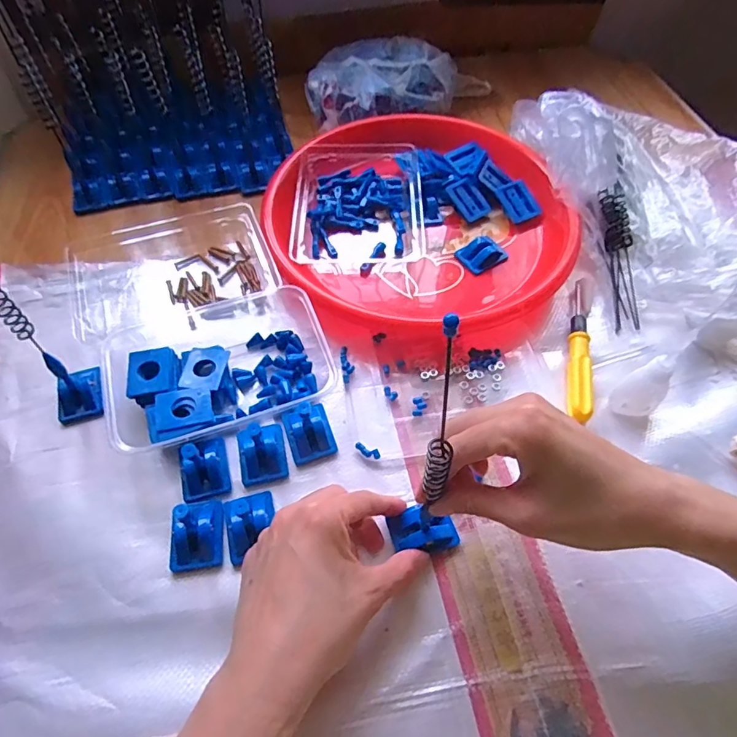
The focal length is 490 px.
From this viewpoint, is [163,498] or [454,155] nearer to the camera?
[163,498]

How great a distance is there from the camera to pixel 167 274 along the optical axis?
479 millimetres

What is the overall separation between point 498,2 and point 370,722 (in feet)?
2.725

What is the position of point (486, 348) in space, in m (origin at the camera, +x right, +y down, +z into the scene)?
(0.102, -0.017, 0.427)

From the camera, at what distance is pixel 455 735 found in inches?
11.08

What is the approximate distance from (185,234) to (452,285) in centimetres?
27.8

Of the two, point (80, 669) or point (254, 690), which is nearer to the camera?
point (254, 690)

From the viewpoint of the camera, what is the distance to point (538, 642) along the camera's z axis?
1.009 feet

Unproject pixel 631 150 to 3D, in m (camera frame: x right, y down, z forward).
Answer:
(0.281, -0.233, 0.529)

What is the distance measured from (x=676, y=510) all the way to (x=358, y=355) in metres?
0.255

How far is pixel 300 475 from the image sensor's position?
1.211 ft

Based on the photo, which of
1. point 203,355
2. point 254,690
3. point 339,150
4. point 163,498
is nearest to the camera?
point 254,690

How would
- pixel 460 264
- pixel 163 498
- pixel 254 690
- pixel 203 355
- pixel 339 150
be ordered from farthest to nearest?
pixel 339 150 → pixel 460 264 → pixel 203 355 → pixel 163 498 → pixel 254 690

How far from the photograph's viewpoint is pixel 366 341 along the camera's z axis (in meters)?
0.430

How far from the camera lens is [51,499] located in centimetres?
35.6

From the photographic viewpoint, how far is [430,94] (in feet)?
1.969

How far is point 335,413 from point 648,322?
291 mm

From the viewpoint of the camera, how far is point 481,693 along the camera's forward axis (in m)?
0.292

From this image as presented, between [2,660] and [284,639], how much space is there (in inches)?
7.76

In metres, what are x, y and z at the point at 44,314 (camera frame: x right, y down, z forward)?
(-0.293, -0.049, 0.447)

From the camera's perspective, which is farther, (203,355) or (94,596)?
(203,355)

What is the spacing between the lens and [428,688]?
0.295 m

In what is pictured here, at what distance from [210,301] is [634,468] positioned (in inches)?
14.56
